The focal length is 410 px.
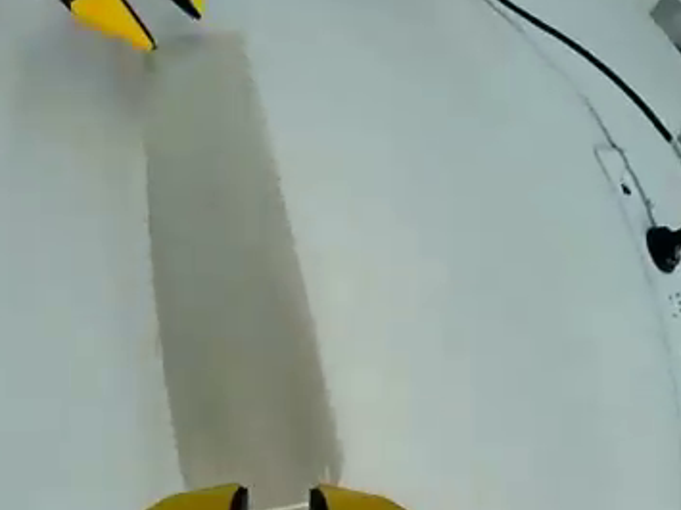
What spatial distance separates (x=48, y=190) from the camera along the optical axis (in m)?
0.172

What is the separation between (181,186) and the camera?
0.182 m

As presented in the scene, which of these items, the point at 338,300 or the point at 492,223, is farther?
the point at 492,223

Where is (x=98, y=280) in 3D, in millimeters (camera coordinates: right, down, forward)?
(-109, 9, 160)

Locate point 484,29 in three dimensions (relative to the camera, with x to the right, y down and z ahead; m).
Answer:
(0.131, -0.199, 0.300)

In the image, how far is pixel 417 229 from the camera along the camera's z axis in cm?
20.1

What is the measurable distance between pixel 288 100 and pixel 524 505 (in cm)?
25.0

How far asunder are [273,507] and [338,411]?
0.049 m

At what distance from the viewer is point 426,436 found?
0.532 ft

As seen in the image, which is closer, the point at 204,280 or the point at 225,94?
the point at 204,280

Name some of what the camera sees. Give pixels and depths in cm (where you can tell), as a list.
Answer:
- power strip (670, 326)
- closed case (229, 259): 16.8 cm
- cable (580, 48)

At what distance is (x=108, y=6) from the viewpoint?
0.143 meters

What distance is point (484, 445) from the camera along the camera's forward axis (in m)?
0.165

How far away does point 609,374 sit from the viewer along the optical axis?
0.636 feet

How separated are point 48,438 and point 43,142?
0.165 m

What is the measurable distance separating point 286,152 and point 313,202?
0.033 metres

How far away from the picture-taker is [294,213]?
0.190 meters
